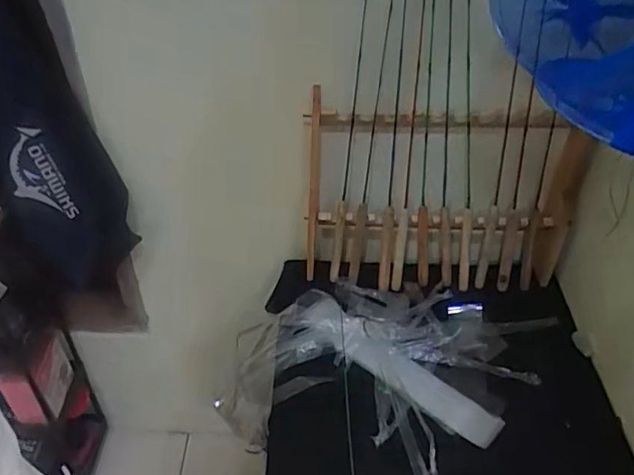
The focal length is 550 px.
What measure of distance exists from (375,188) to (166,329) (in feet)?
1.886

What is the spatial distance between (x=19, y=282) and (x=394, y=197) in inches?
33.70

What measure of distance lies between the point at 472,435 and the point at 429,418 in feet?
0.225

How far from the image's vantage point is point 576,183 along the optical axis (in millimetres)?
1003

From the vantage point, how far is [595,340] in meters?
0.927

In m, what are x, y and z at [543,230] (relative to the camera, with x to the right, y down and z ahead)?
(0.420, -0.013, 1.026)

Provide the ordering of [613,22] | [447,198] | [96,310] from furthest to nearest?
1. [96,310]
2. [447,198]
3. [613,22]

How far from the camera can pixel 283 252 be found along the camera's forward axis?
112.2 cm

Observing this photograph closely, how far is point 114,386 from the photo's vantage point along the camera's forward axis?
4.525 ft

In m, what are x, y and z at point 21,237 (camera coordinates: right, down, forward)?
(-0.616, -0.001, 1.118)

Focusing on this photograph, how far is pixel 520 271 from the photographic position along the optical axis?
1097 mm

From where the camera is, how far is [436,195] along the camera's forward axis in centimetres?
111.2

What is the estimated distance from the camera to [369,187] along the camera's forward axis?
113.5 centimetres

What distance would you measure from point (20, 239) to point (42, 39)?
482mm

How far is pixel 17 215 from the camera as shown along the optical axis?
3.533 feet

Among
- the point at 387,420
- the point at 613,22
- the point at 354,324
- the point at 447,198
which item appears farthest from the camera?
the point at 447,198

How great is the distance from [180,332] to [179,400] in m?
0.235

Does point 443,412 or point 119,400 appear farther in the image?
point 119,400

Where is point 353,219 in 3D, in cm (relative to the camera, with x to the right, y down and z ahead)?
(6.9, -3.3, 102.9)

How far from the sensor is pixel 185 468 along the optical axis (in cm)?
152.3

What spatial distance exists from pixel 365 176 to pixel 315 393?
462 mm

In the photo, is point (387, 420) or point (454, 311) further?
point (454, 311)

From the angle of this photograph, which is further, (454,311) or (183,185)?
(454,311)
